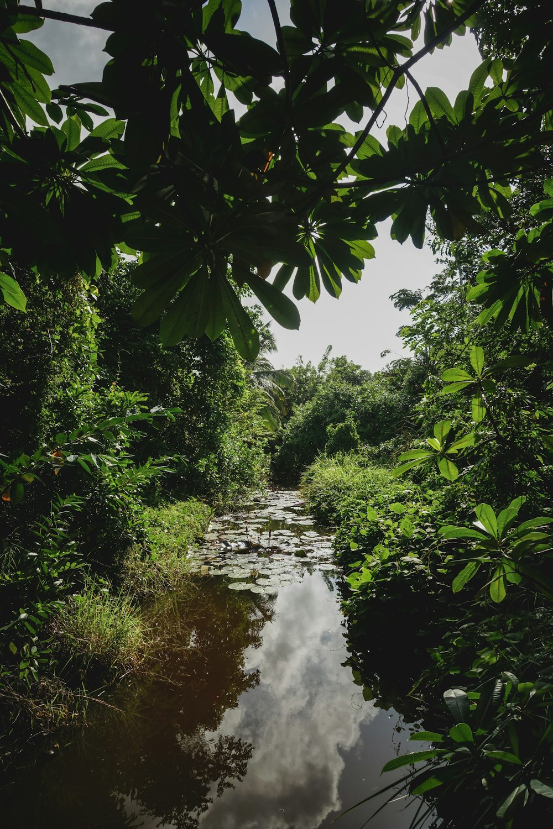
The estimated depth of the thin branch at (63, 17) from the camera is 151 cm.
